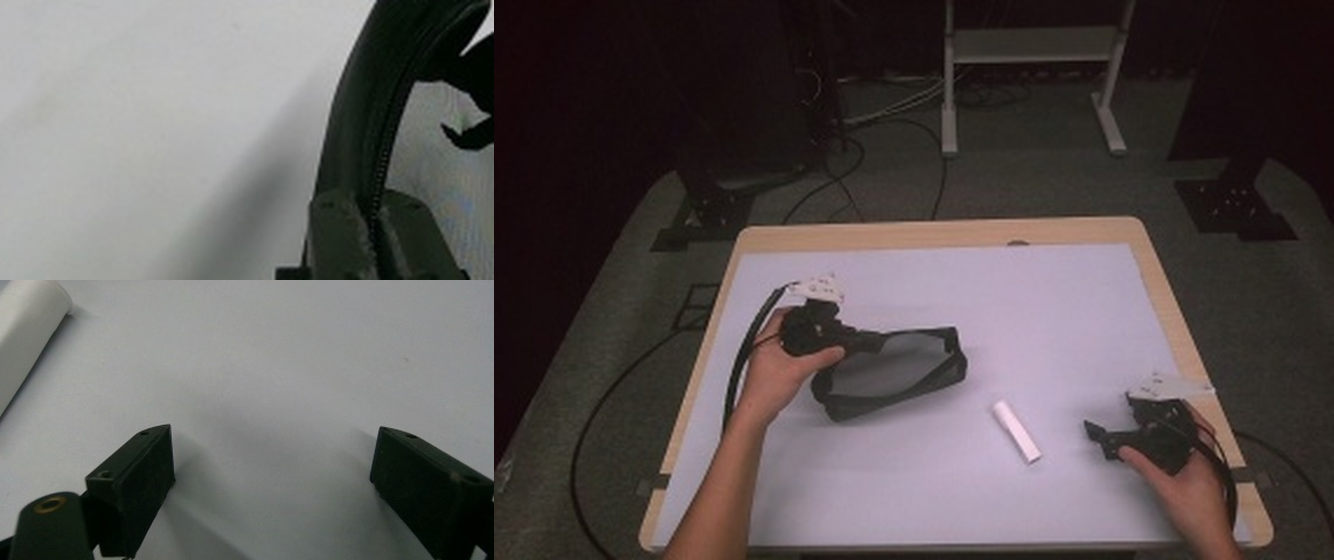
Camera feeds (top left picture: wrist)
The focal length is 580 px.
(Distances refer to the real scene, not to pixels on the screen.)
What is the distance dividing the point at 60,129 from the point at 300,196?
3.92 inches

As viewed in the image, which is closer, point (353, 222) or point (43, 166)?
point (353, 222)

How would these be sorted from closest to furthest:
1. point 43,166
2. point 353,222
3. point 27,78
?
point 353,222 < point 43,166 < point 27,78

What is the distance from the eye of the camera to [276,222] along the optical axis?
0.739 feet

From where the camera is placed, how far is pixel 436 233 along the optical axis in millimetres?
92

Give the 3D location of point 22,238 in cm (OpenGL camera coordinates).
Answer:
(-7.8, -3.5, -21.0)

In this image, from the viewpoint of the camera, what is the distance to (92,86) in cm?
25.8

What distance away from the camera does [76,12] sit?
11.29 inches

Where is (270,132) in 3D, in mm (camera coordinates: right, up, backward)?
(11, 3, -255)

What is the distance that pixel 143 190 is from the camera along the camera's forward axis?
22.8cm

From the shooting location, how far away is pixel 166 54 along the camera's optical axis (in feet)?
0.91

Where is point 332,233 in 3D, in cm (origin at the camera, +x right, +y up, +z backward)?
(1.4, -1.5, -9.3)

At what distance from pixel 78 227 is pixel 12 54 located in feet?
0.30

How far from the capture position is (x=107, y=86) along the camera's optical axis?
0.851ft

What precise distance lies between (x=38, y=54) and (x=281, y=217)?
0.422ft

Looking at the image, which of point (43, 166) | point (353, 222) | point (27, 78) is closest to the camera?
point (353, 222)

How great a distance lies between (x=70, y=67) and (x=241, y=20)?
0.282 ft

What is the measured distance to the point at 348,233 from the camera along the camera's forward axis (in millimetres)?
92

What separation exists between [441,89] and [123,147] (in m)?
0.15

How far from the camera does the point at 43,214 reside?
8.53 inches

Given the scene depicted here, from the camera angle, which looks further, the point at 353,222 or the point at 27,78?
the point at 27,78
